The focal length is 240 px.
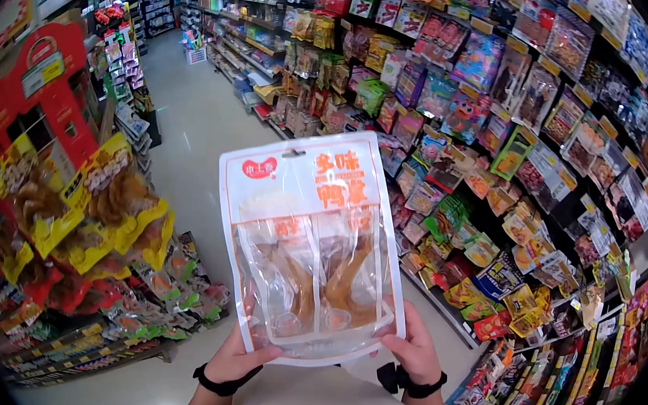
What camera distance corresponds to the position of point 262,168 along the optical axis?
0.272 metres

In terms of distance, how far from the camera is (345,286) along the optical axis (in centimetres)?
25.1

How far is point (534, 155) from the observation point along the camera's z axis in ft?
2.342

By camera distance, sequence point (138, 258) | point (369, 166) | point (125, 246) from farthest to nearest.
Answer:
point (138, 258) > point (125, 246) > point (369, 166)

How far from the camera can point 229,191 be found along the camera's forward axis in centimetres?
26.6

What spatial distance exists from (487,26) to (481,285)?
1.237 metres

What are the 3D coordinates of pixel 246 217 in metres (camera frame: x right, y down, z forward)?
(-0.087, 0.018, 0.262)

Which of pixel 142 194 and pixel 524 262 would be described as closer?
pixel 142 194

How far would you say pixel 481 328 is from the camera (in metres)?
1.139

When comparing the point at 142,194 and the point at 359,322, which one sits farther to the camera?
the point at 142,194

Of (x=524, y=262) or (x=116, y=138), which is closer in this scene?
(x=116, y=138)

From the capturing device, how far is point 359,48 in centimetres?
122.7

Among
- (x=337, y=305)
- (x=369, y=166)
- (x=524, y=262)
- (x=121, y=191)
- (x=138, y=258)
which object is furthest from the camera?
(x=524, y=262)

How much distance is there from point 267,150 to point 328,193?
90mm

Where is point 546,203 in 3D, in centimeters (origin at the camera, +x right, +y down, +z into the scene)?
(91.4, 2.1, 67.2)

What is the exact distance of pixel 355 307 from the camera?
0.814 feet

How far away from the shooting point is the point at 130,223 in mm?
388

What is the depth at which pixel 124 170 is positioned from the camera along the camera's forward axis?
332 millimetres

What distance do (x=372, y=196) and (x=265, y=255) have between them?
13.6 centimetres

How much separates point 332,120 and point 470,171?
0.979 m

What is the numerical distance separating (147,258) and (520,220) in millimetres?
1343

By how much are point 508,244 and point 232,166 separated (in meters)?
1.428

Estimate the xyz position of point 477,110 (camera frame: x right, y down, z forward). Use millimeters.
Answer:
(674, -391, 839)
